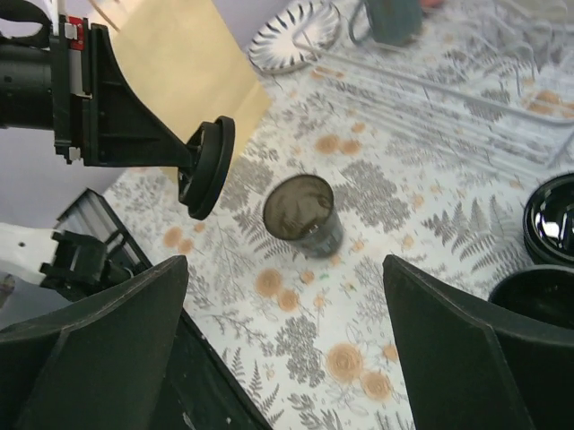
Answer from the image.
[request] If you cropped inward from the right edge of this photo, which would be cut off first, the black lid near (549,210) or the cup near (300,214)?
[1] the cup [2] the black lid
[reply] 2
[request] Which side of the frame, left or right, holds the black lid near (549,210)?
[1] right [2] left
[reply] 1
